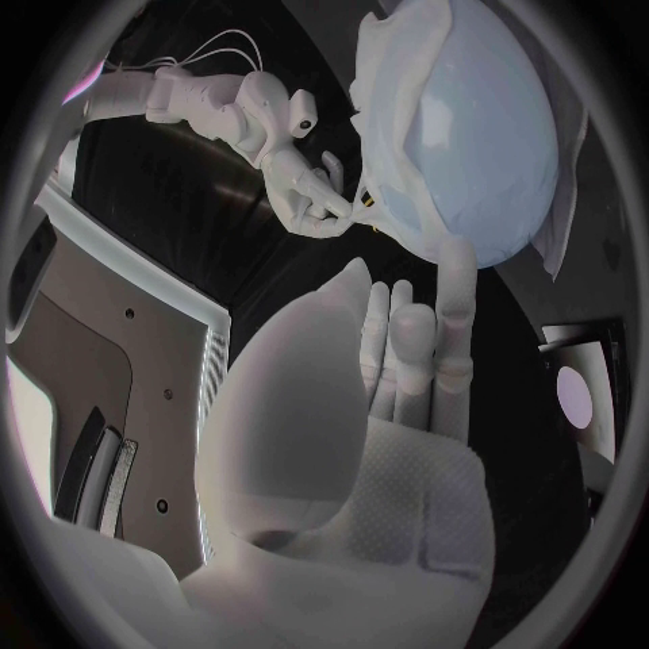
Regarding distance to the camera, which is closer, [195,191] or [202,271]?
[195,191]

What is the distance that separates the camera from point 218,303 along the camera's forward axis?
1638 mm

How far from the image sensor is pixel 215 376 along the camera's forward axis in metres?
1.32

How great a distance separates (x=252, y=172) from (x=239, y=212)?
10.08 inches

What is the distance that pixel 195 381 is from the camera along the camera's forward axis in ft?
3.86

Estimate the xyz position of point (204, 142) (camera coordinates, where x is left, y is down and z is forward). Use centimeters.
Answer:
(69.9, -84.8, 71.6)

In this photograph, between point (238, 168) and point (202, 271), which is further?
point (202, 271)

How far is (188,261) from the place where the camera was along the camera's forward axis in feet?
4.11

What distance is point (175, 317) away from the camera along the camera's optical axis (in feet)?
3.93

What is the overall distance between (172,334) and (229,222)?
82.0 cm

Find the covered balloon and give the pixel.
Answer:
(482, 135)

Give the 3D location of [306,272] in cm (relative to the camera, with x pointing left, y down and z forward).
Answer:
(10.8, -23.2, 96.8)

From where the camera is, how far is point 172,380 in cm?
103.0

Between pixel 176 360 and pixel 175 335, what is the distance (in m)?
0.16

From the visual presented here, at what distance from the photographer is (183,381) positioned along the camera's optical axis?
3.603ft

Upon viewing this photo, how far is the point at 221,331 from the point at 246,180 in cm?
108.6

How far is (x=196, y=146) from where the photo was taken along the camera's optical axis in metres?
0.71
